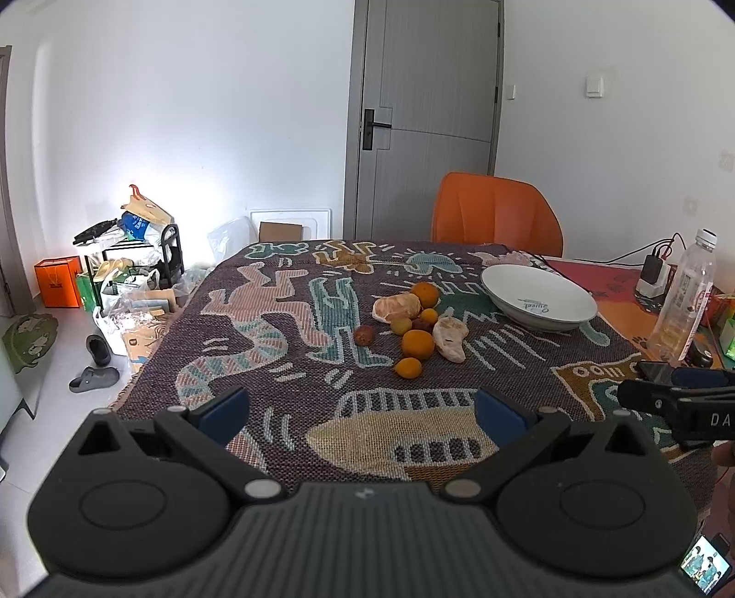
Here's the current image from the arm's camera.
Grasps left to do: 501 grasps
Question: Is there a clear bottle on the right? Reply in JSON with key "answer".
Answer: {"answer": "yes"}

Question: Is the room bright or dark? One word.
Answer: Bright

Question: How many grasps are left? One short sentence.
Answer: There are 501 grasps left to do.

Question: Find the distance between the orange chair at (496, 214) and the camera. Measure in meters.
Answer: 1.035 m

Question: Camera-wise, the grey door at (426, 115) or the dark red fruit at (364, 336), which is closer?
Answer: the dark red fruit

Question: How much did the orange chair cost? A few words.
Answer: Can't tell from a photo.

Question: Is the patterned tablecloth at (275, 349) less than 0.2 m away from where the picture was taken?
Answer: no

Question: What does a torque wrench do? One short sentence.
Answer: It tightens a fastener to a set torque.

